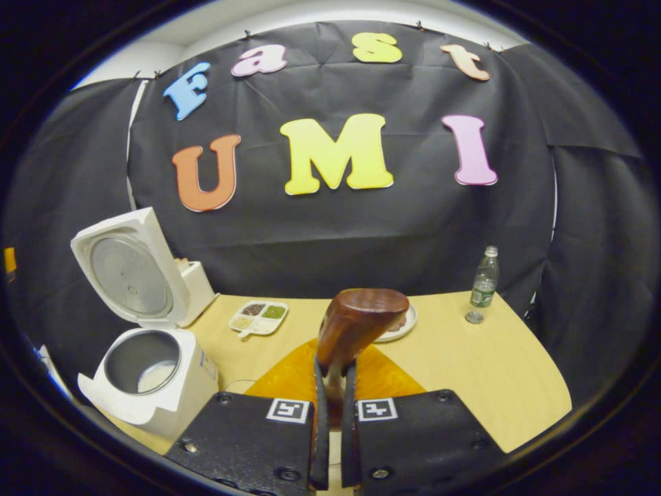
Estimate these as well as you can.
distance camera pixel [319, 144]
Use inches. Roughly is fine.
approximately 27 in
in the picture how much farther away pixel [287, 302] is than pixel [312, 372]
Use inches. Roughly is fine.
approximately 24 in
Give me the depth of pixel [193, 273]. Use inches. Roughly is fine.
approximately 25 in
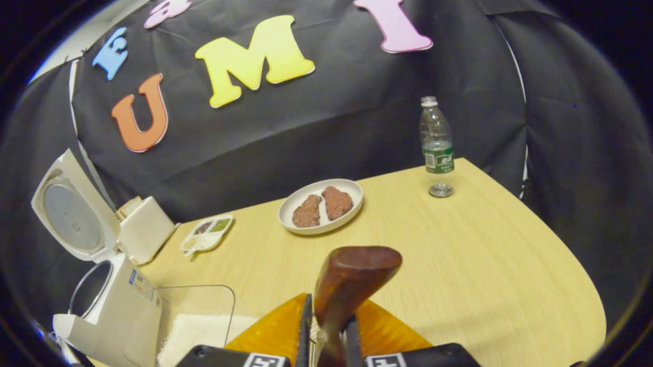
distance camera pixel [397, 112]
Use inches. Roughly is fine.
approximately 25 in
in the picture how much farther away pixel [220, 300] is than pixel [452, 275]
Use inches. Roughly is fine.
approximately 3 in
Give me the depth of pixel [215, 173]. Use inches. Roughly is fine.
approximately 28 in
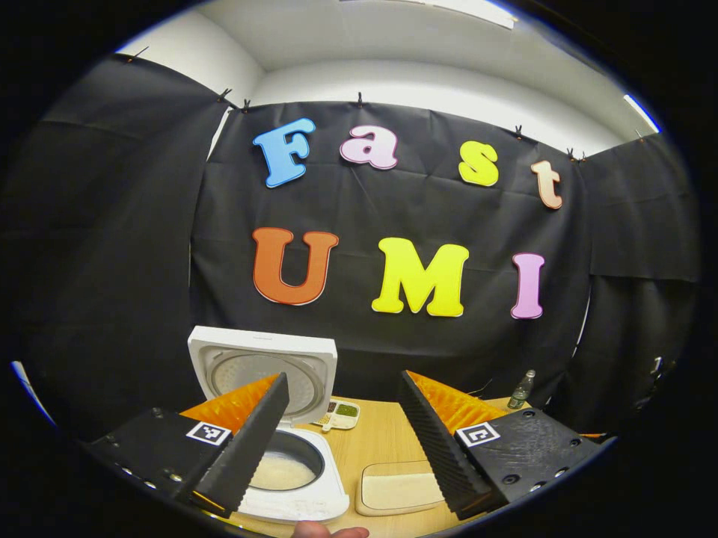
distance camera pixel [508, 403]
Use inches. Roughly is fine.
approximately 20 in
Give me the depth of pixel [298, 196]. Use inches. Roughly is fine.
approximately 32 in
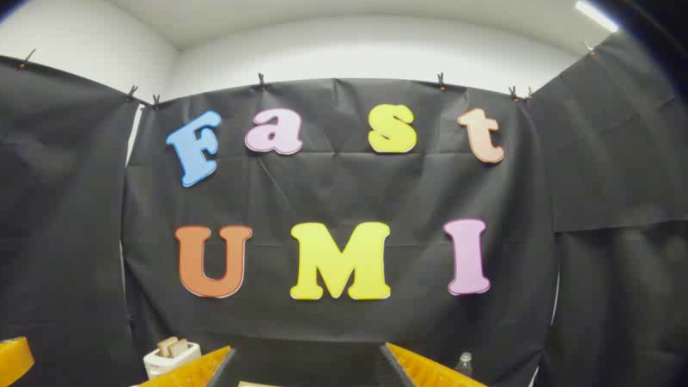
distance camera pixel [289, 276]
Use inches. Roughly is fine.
approximately 37 in
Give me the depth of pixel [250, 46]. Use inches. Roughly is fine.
approximately 62 in
